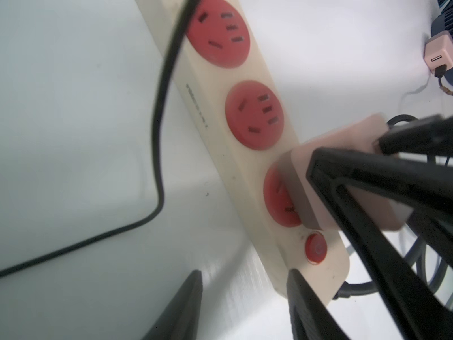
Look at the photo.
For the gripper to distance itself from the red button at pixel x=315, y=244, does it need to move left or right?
Left.
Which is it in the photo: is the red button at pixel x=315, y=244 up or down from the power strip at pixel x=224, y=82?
Down.
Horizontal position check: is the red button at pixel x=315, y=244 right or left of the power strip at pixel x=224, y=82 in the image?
Right.
